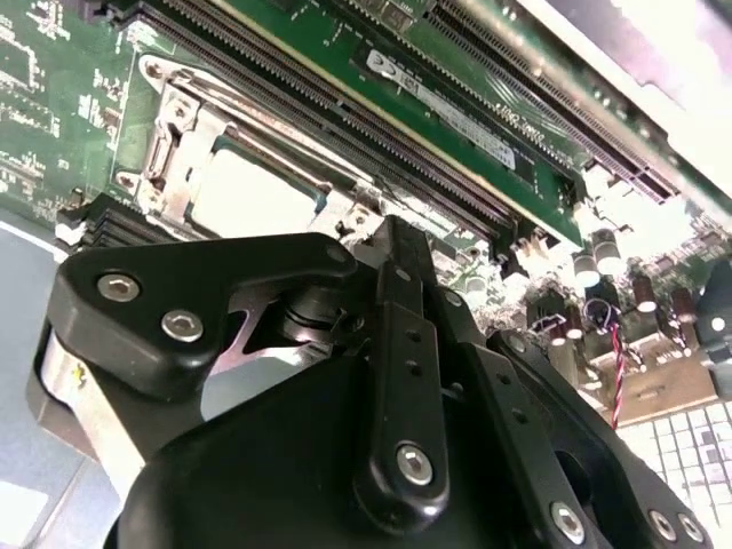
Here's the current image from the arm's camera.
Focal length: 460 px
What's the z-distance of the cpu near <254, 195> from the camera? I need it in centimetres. 16.2 centimetres.
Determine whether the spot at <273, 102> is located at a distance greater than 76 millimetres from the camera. Yes.
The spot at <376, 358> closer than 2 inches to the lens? No.
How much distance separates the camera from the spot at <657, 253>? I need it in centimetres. 15.7 centimetres.
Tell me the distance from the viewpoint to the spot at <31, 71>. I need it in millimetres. 151 millimetres.
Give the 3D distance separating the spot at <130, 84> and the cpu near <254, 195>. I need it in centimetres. 5.3 centimetres.
